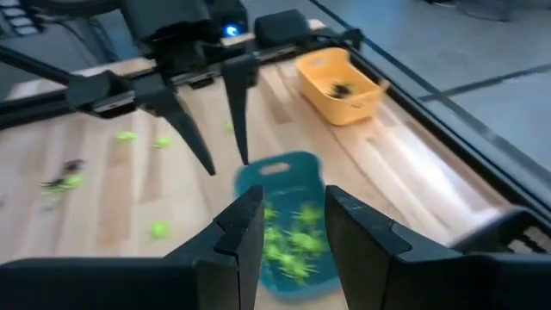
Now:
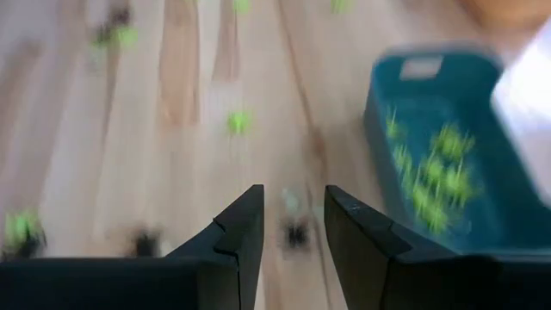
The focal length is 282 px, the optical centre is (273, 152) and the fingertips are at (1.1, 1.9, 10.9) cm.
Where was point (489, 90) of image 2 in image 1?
[317, 176]
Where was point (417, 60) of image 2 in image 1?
[268, 164]
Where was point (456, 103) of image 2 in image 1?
[307, 186]
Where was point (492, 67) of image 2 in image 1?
[314, 160]
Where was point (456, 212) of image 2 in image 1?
[313, 262]
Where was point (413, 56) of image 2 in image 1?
[263, 163]
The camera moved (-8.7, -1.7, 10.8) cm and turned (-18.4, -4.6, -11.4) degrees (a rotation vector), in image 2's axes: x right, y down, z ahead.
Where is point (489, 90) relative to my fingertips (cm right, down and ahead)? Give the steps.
Match in image 1: (317, 176)
Lens distortion: small
With the camera's turn undone = (317, 176) rotated by (18.4, 4.6, 11.4) degrees = (345, 95)
Shift in x = 345 - 489 = -144 px
Pixels from centre = 345 - 273 = 72 px
Depth = (focal length * move right - pixels from centre * move ahead) / shift = (282 * (-8.7) - 72 * 10.8) / (-144) = (-2453.4 - 777.6) / (-144) = -3231 / (-144) = 22.4 cm
Right of the camera: about 17.4 cm
Down from the camera: about -5.0 cm
Offset = (right, down, depth) - fingertips = (17.4, -5.0, 22.4) - (1.1, 1.9, 10.9) = (16.3, -6.9, 11.5) cm
Between the fingers? no
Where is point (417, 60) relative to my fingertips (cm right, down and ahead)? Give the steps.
Match in image 1: (268, 164)
Lens distortion: small
With the camera's turn undone = (268, 164) rotated by (18.4, 4.6, 11.4) degrees = (298, 73)
Shift in x = 298 - 417 = -119 px
Pixels from centre = 298 - 273 = 25 px
Depth = (focal length * move right - pixels from centre * move ahead) / shift = (282 * (-8.7) - 25 * 10.8) / (-119) = (-2453.4 - 270) / (-119) = -2723.4 / (-119) = 22.9 cm
Right of the camera: about 11.9 cm
Down from the camera: about -7.5 cm
Offset = (right, down, depth) - fingertips = (11.9, -7.5, 22.9) - (1.1, 1.9, 10.9) = (10.8, -9.4, 12.0) cm
Between the fingers? no
